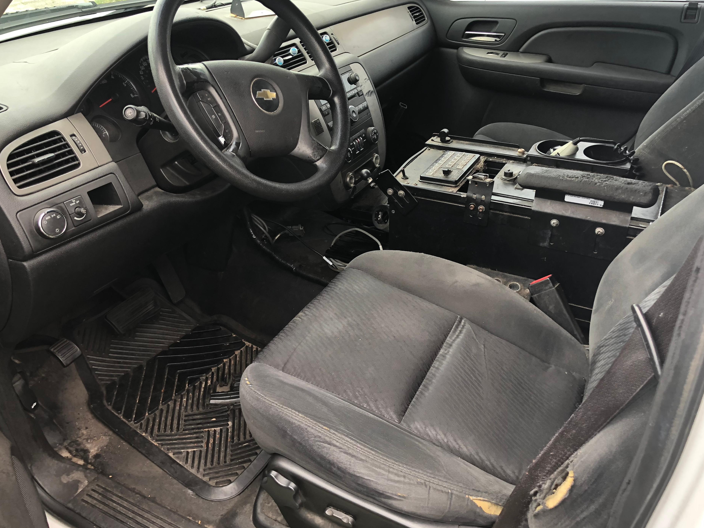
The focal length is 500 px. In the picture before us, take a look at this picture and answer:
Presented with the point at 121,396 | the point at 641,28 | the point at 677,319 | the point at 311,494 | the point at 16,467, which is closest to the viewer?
the point at 677,319

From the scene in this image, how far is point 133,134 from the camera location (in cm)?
123

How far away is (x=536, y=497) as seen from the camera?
1.94 ft

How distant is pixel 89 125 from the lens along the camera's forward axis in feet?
3.73

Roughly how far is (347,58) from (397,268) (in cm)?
109

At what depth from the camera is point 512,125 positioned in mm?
2096

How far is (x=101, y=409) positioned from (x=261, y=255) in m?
0.74

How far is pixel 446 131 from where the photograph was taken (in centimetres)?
177

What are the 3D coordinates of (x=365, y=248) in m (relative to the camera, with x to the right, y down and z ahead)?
(0.05, -0.06, 2.03)

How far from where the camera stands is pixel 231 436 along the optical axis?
1.46m

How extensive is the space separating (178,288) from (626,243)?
1.43 metres

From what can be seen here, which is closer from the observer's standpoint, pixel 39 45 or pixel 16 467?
pixel 16 467

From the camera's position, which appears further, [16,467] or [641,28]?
[641,28]

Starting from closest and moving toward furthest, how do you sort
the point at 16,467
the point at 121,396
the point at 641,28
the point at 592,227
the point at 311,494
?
the point at 311,494 < the point at 16,467 < the point at 592,227 < the point at 121,396 < the point at 641,28

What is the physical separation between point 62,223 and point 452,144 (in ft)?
3.99

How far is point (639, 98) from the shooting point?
82.0 inches

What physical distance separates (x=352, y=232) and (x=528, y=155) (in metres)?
0.83

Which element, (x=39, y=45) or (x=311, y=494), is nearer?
(x=311, y=494)

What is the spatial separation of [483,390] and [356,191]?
120cm

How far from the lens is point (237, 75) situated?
1.19 metres

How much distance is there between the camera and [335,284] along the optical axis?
1147 mm

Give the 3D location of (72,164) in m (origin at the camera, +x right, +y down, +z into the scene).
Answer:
(-0.61, -0.22, 1.09)

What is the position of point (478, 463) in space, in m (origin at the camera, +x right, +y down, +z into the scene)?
(0.20, 0.32, 0.80)
